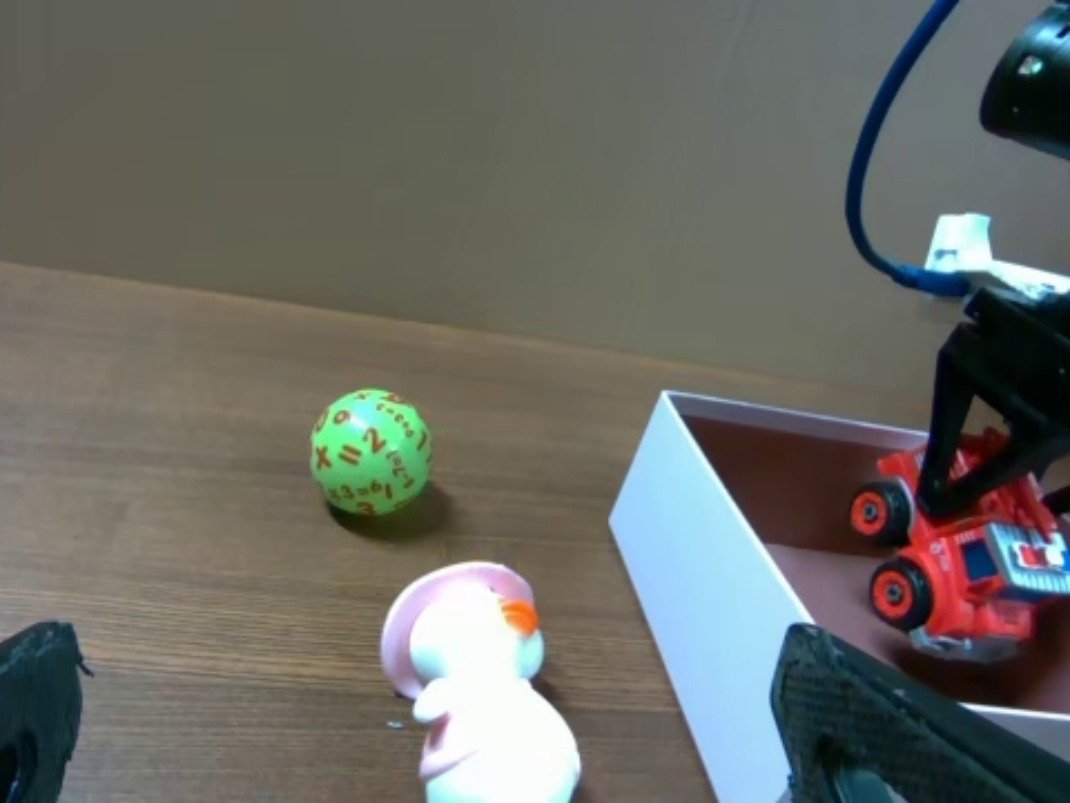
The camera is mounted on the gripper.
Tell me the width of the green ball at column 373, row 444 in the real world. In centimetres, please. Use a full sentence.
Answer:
The green ball at column 373, row 444 is roughly 5.9 centimetres across.
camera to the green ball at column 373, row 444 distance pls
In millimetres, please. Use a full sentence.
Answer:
The camera sees the green ball at column 373, row 444 at a depth of 352 millimetres.
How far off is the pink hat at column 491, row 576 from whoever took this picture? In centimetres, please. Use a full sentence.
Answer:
The distance from the camera to the pink hat at column 491, row 576 is 29.5 centimetres.
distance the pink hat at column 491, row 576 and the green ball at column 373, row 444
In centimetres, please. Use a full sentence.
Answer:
Going straight from the pink hat at column 491, row 576 to the green ball at column 373, row 444 covers 9.3 centimetres.
